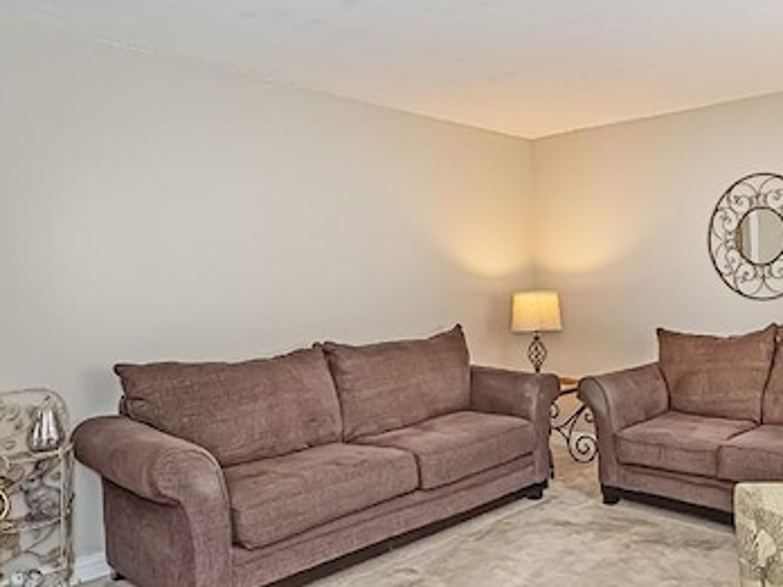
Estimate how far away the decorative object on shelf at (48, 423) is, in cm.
298.2
